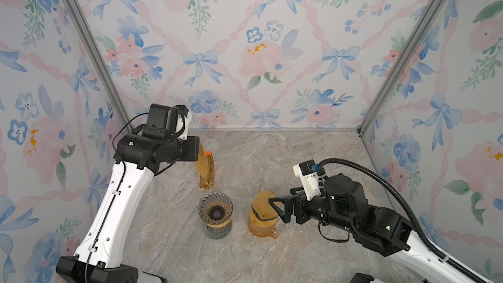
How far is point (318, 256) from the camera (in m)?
0.851
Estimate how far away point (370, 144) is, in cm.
124.3
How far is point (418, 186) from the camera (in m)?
0.910
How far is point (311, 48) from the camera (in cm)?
96.6
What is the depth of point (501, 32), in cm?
62.9
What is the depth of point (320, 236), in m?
0.580
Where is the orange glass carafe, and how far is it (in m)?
(264, 231), 0.906 m
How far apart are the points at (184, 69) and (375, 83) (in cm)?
84.1
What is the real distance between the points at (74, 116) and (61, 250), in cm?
44.7
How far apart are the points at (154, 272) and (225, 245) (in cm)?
25.2
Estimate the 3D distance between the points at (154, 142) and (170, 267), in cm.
54.2
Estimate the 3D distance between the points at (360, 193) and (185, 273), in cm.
61.7
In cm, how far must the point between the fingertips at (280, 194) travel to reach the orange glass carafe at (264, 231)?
28.6
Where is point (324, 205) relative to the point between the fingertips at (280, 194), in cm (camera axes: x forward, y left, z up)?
-12.5, -7.5, -0.5
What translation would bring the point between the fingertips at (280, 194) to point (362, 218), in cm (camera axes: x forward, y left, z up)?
-18.2, -13.1, -1.7
